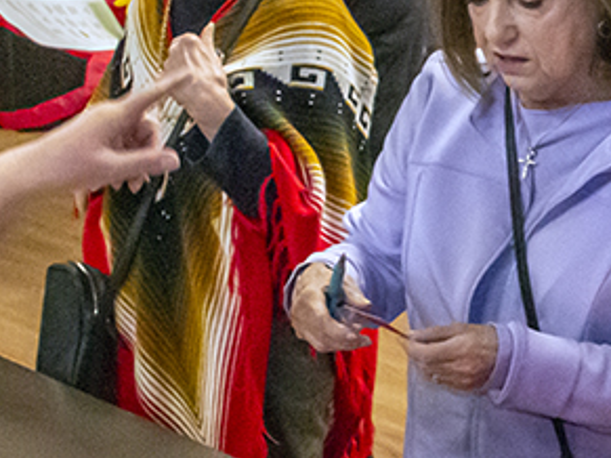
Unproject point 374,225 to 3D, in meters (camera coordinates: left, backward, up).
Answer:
(-0.10, -1.98, 0.00)

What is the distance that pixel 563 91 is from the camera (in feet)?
5.81

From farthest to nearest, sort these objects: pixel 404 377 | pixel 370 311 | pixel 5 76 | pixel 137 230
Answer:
1. pixel 5 76
2. pixel 404 377
3. pixel 137 230
4. pixel 370 311

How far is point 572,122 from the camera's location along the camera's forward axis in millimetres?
1745

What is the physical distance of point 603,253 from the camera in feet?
5.51

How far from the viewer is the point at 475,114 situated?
1.82 metres

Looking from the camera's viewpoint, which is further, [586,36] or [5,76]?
[5,76]

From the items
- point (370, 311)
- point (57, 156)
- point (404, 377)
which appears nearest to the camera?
point (57, 156)

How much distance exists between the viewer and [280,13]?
232 centimetres

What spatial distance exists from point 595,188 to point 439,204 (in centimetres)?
21

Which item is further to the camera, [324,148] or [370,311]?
[324,148]

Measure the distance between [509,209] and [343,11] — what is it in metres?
0.75

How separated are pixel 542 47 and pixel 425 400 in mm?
468

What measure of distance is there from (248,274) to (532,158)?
25.6 inches

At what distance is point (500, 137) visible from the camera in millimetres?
1788

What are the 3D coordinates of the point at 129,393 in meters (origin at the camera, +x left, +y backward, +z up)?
(0.27, -2.31, -0.25)

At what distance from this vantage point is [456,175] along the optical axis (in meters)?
1.80

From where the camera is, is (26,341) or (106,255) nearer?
(106,255)

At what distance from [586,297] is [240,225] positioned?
0.73 metres

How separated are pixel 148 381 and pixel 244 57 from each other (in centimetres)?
53

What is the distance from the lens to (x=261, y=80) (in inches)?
90.3

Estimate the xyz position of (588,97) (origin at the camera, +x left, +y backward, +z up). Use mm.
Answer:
(-354, -1769, 164)

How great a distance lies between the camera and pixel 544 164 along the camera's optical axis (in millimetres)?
1753
